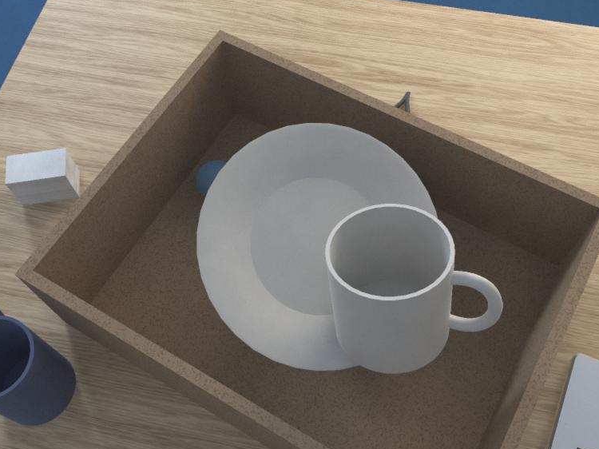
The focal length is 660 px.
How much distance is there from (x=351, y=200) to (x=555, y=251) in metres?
0.214

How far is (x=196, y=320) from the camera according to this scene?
25.11 inches

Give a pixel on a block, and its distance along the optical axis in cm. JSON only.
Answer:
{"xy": [42, 176], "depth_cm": 66.8}

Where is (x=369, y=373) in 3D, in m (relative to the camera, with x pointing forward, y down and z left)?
(0.610, 0.137, -0.064)

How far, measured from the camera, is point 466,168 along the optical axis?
60.4cm

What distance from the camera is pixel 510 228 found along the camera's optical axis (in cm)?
64.3

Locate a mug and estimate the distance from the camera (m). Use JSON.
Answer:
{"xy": [9, 361], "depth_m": 0.610}

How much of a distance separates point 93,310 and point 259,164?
0.178m

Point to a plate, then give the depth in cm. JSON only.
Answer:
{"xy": [288, 232], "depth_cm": 56.3}

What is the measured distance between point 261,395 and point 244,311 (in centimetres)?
11.0

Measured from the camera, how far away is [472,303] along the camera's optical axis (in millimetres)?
638

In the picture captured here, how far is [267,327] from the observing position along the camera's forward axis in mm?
536

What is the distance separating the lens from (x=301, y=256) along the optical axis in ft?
1.839

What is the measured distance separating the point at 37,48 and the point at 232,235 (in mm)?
431

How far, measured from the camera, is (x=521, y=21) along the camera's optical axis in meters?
0.803

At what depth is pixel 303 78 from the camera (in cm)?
62.5

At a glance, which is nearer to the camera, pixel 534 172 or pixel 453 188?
pixel 534 172

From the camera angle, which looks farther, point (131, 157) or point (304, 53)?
point (304, 53)

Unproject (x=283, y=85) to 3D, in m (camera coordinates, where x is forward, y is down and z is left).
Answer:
(0.652, -0.137, 0.016)

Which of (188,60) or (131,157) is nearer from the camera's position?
(131,157)
